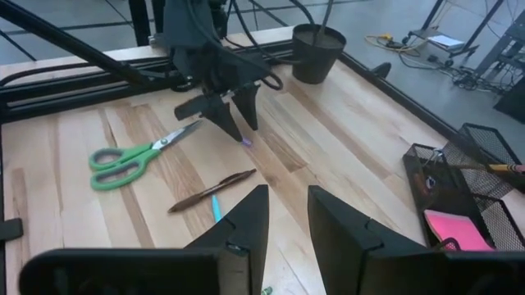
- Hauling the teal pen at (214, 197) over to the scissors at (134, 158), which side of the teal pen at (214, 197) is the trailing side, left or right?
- right
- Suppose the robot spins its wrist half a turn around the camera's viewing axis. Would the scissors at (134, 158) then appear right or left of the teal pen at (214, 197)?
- right
